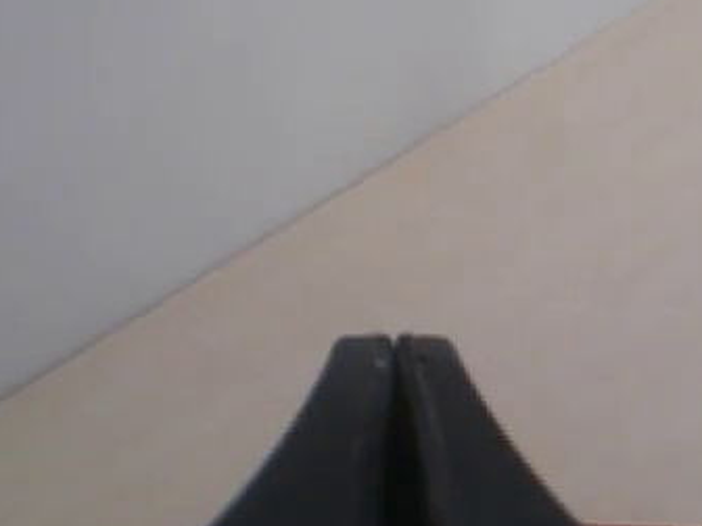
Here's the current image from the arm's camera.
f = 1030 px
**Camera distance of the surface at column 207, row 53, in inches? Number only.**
26.4

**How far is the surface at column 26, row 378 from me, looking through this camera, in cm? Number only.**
73.8

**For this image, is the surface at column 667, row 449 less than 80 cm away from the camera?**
yes

